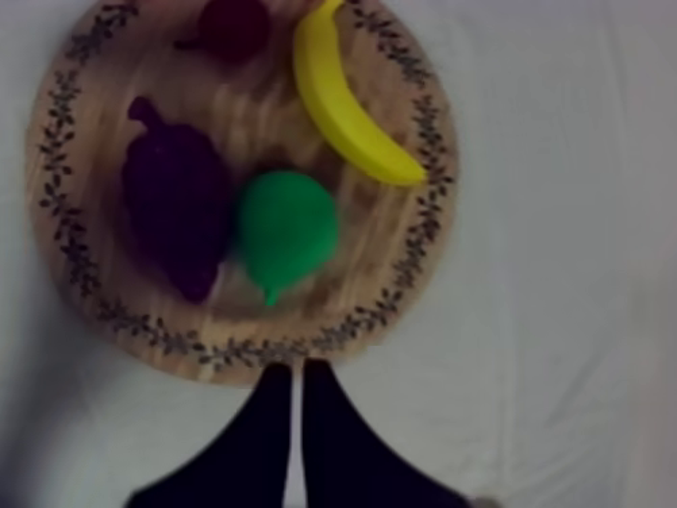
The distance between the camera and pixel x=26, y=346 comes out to 309 mm.
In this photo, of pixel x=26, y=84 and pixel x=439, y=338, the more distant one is pixel x=439, y=338.
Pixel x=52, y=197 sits 298 mm from the camera.
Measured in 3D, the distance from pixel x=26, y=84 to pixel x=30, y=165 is 56 mm.
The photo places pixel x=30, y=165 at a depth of 290 mm.
